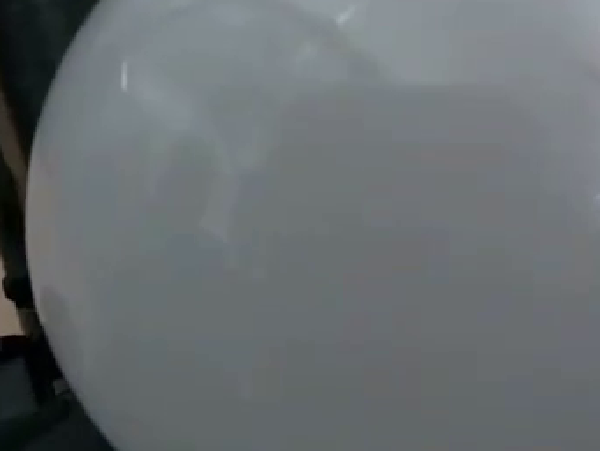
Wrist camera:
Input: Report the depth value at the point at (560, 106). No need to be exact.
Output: 0.05 m
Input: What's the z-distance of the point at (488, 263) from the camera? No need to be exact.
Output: 0.05 m
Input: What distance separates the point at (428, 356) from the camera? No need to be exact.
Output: 0.05 m
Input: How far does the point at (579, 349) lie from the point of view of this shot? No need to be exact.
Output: 0.05 m
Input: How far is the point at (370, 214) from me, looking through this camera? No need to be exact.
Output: 0.05 m
